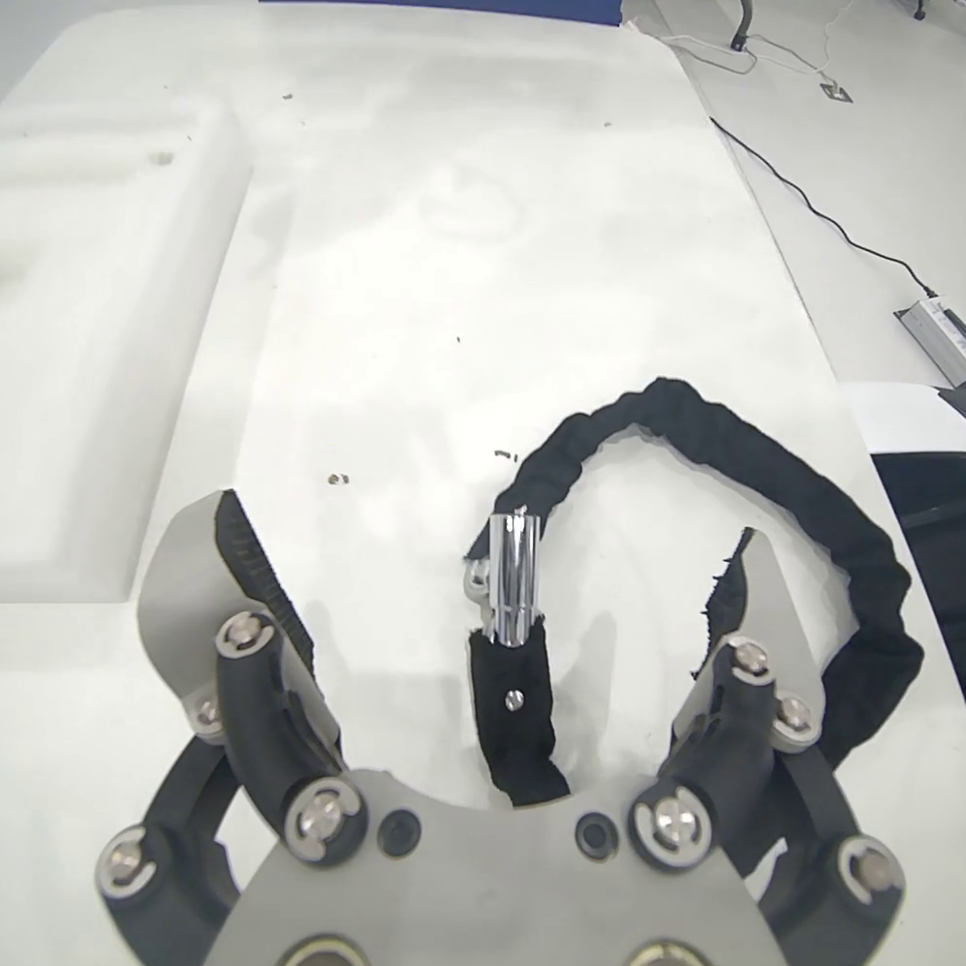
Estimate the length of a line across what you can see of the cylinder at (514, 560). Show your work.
Physical span ≈ 4.9 cm
Edges: (514, 512), (514, 646)
Span in the image = 646 - 512 = 134 px
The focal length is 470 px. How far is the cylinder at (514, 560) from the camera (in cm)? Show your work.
Distance from the camera = focal length × physical span / span in the image = 470 × 4.9 / 134 = 17.2 cm
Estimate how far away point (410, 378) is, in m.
0.244
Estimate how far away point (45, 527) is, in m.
0.151
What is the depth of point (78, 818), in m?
0.149
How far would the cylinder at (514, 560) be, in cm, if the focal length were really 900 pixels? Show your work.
Distance from the camera = focal length × physical span / span in the image = 900 × 4.9 / 134 = 32.9 cm
